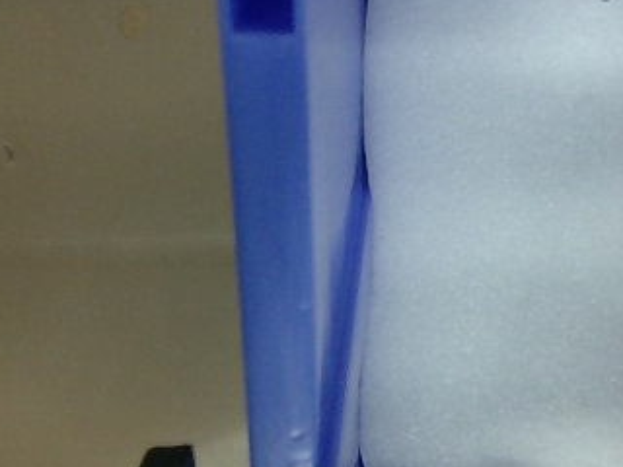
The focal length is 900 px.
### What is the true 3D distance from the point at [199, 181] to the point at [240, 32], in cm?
About 16.2 cm, straight-line.

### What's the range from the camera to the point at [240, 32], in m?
About 0.120 m from the camera.

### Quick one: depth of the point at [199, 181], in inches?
The depth is 11.0 in.

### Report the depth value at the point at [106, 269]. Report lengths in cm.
It's about 29.7 cm away.

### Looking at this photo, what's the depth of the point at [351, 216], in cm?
It's roughly 23.0 cm from the lens.

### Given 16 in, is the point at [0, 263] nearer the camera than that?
yes

